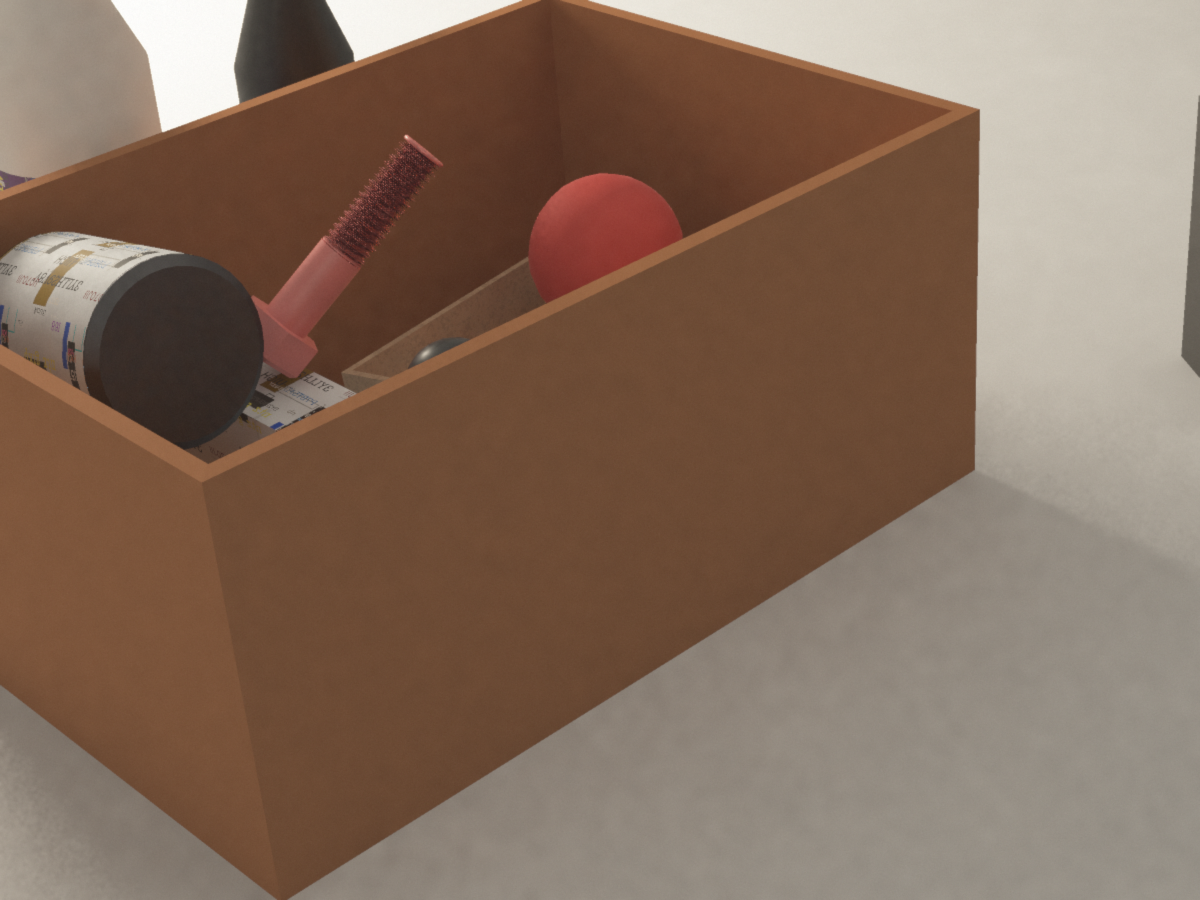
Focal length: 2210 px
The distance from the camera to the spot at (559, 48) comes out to 106.4 cm.
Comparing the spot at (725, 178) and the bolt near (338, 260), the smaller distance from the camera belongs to the bolt near (338, 260).
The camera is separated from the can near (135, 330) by 80.5 cm.
